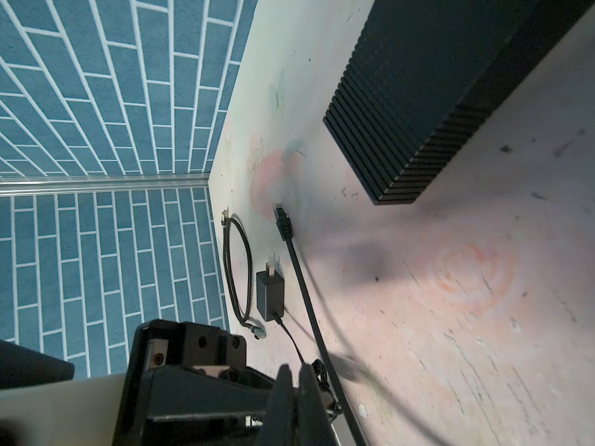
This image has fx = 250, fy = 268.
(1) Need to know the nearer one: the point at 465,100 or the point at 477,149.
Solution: The point at 465,100
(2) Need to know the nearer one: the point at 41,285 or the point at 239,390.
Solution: The point at 239,390
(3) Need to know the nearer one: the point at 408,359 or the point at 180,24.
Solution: The point at 408,359
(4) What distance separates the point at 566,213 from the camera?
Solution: 86mm
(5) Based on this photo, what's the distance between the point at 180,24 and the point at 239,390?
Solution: 424mm
